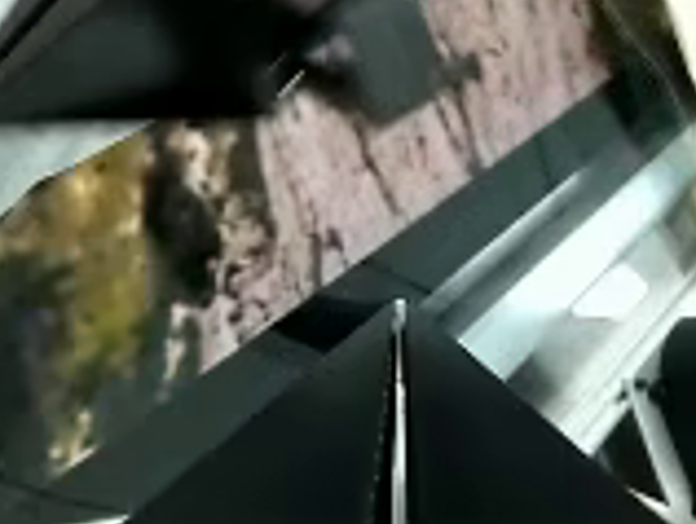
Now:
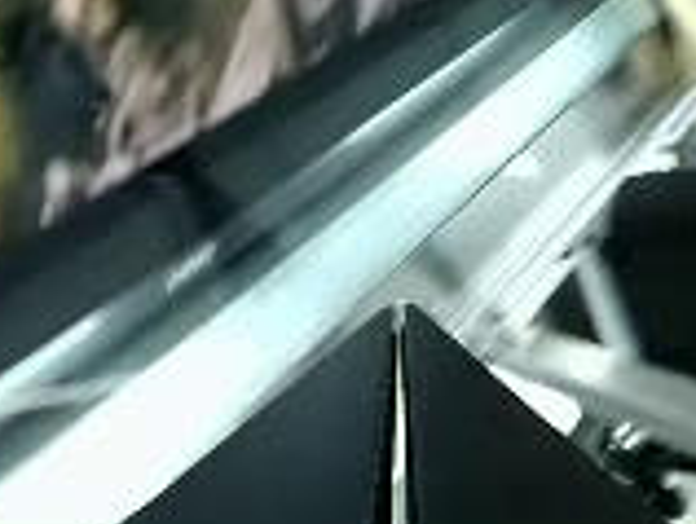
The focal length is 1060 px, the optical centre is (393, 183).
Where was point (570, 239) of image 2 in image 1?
[626, 380]
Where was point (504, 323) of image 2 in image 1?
hidden
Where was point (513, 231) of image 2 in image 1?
[572, 370]
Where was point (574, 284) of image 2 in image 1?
[629, 417]
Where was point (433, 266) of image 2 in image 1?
hidden
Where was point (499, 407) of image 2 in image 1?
on the gripper
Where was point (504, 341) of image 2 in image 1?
hidden
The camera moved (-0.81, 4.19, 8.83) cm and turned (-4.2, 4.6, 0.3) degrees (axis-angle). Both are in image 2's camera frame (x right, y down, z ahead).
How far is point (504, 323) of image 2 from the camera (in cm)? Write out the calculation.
Match in image 1: hidden, so can't triangulate
Depth by eye ≈ 54.7 cm
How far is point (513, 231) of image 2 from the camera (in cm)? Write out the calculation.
Match in image 1: (572, 370)
Lens distortion: small
Corrected for the turn = (572, 370) rotated by (4.2, -4.6, -0.3) degrees = (485, 289)
Parallax in y = 289 - 231 = 58 px
Pixels from centre = 289 - 183 = 106 px
Depth = (focal length · move down - pixels from centre · move ahead) / parallax = (1060 · 4.19 - 106 · 8.83) / 58 = (4441.4 - 935.98) / 58 = 3505.42 / 58 = 60.4 cm
